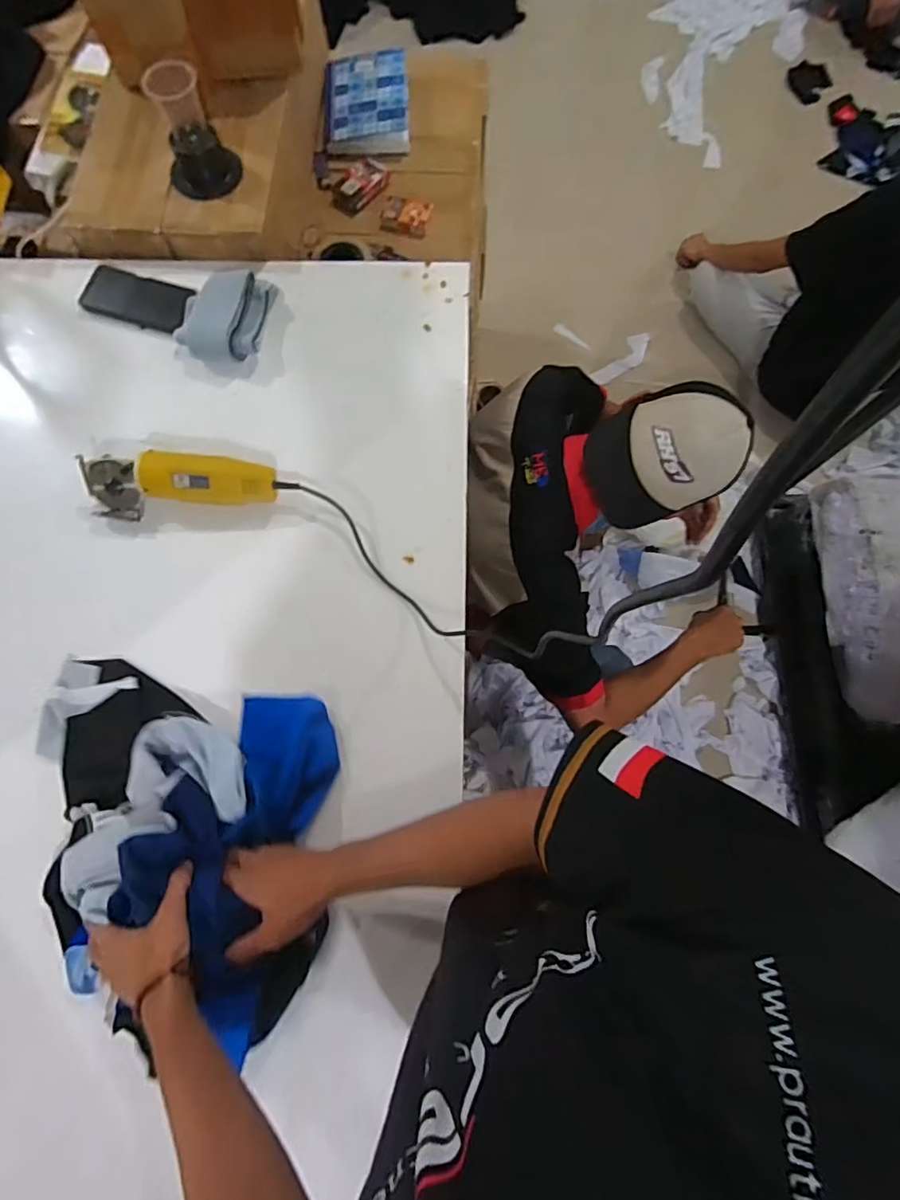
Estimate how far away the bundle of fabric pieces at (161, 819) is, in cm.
61.1
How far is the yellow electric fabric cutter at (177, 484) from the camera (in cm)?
73.7
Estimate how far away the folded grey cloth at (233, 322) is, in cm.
80.8
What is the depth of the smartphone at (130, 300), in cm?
83.6
